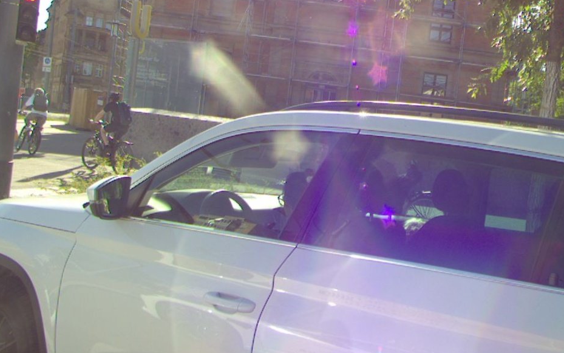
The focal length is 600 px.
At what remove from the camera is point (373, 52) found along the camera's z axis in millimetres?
31120

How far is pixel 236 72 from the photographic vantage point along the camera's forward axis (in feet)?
108

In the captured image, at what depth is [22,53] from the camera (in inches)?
385

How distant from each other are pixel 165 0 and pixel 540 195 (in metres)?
34.6

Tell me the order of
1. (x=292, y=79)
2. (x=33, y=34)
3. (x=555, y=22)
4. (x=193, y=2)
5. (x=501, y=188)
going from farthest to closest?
(x=193, y=2)
(x=292, y=79)
(x=33, y=34)
(x=555, y=22)
(x=501, y=188)

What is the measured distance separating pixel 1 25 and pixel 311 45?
23662mm

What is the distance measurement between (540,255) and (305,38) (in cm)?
3037

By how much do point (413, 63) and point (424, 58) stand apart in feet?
4.01

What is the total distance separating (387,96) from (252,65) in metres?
7.70

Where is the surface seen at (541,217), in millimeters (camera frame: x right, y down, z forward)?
(799, 124, 1769)

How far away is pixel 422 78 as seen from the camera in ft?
106

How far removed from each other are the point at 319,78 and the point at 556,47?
113 feet

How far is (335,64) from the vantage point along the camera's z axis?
106 feet

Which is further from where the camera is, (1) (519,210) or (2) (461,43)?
(2) (461,43)

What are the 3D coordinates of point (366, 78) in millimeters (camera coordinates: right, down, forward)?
(4641, -5111, 31924)

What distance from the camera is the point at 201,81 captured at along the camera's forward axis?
976 inches

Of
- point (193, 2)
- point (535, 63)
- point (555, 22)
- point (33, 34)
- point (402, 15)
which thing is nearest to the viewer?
point (555, 22)

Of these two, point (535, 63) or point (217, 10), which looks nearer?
point (535, 63)

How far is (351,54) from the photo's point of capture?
31.8m

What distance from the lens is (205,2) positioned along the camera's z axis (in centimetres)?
3392

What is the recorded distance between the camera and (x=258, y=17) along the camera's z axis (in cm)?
3352

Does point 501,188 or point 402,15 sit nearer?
point 501,188

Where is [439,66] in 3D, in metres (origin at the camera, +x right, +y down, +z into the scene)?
(8.74, -5.85, 32.12)
